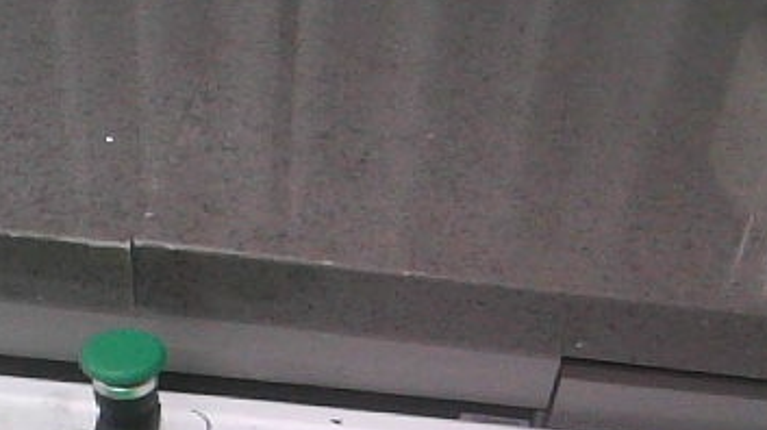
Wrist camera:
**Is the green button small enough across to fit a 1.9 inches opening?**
Yes

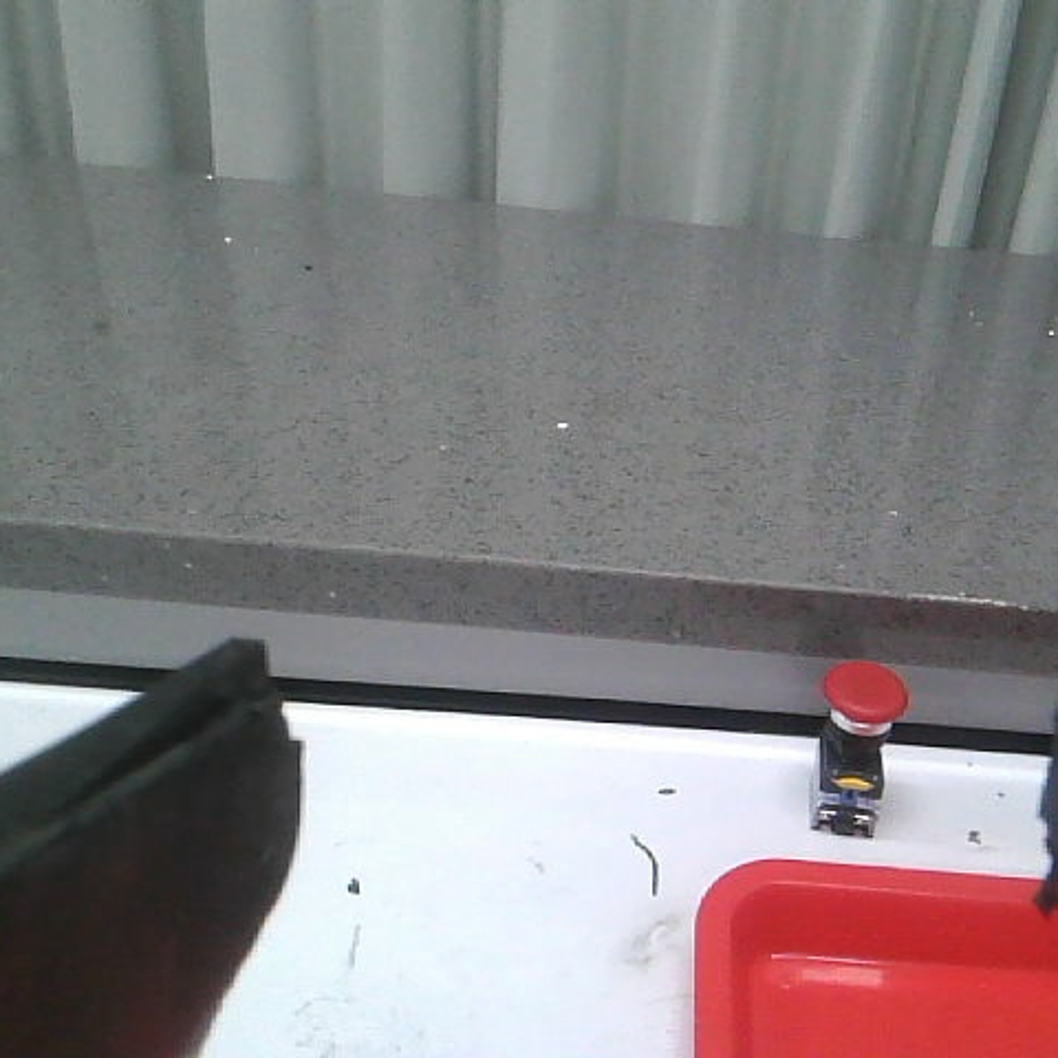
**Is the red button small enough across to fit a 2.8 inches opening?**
Yes

